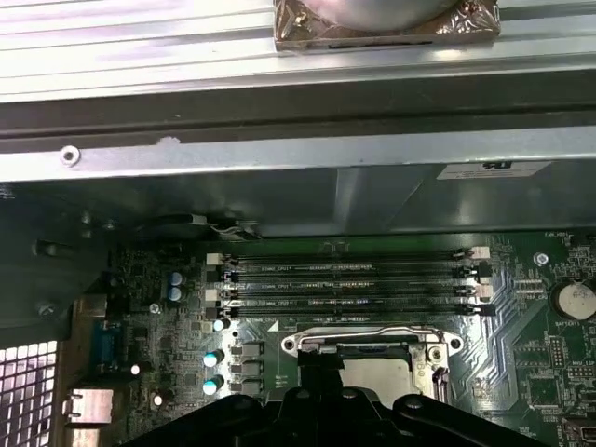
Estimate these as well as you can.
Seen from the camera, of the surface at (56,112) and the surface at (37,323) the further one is the surface at (37,323).
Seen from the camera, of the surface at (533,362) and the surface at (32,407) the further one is the surface at (533,362).
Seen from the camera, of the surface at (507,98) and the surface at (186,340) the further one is the surface at (186,340).
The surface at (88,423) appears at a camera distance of nineteen centimetres.
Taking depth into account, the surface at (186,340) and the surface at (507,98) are twenty-one centimetres apart.
